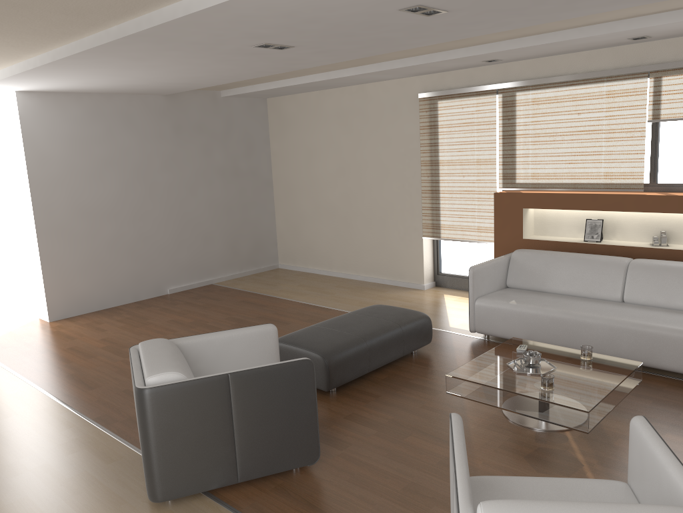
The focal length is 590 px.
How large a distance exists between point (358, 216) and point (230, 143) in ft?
6.86

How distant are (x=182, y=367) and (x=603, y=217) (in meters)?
4.42

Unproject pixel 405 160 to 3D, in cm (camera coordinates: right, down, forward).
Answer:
(77, -115, 708)

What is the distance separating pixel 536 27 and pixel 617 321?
2.34 meters

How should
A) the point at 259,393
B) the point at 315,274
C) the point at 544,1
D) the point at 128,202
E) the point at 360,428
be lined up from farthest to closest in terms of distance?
the point at 315,274 > the point at 128,202 > the point at 360,428 > the point at 544,1 > the point at 259,393

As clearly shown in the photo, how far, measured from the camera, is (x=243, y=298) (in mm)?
7265

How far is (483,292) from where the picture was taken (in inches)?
210

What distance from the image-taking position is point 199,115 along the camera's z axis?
780 centimetres

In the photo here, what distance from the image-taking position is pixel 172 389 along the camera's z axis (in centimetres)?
290

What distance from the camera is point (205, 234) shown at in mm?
8026

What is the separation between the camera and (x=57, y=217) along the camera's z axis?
660cm

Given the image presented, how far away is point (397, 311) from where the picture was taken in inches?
200

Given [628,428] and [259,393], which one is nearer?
[259,393]

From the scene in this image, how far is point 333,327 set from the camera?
470 cm

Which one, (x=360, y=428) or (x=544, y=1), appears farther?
(x=360, y=428)

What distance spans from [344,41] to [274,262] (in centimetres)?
504

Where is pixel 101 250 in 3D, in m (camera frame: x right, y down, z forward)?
(-2.84, -0.07, 7.00)

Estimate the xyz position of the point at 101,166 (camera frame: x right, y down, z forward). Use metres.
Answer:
(-2.81, -1.05, 6.91)

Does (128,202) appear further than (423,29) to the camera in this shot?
Yes

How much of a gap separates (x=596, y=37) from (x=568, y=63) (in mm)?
887

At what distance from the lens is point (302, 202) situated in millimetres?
8446

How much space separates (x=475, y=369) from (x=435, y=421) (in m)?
0.42

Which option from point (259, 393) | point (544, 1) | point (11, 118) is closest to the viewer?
point (259, 393)
